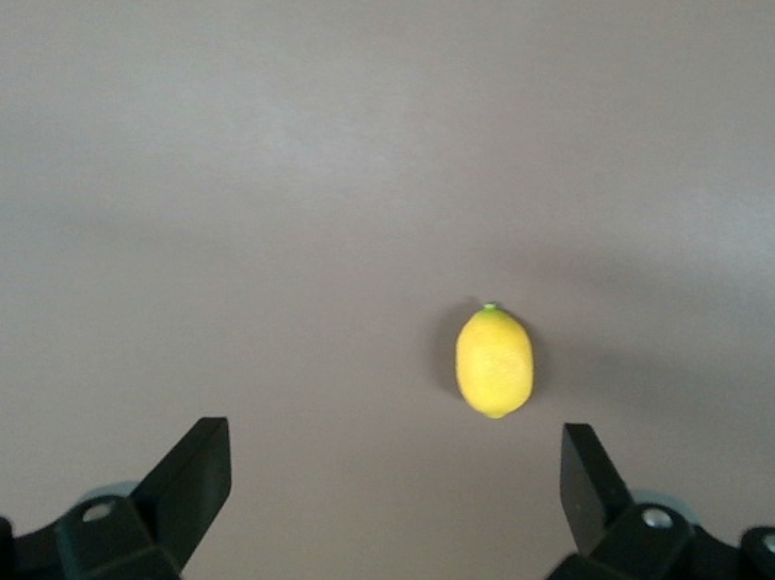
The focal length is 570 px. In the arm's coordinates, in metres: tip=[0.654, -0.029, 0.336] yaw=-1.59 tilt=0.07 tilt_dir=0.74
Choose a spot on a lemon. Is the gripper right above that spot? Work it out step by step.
Lemon: at (493, 343)
Going straight down, the gripper lands at: (440, 293)
Offset right in the picture ≈ 0.044 m
Offset up in the picture ≈ -0.033 m
Picture right, in the arm's axes = (cos(yaw), sin(yaw)) = (cos(-1.59), sin(-1.59)) = (-0.019, -1.000)
Picture up, in the arm's axes = (-sin(yaw), cos(yaw)) = (1.000, -0.019)
Move = offset right × picture right + offset up × picture up = 0.044 × (-0.019, -1.000) + (-0.033) × (1.000, -0.019) = (-0.034, -0.043) m
Target = tip + move = (0.654, -0.029) + (-0.034, -0.043) = (0.620, -0.072) m
Distance to move = √((-0.034)² + (-0.043)²) = 0.055 m
Lined up (within 0.02 m)? 0.055 ≥ 0.02, so no
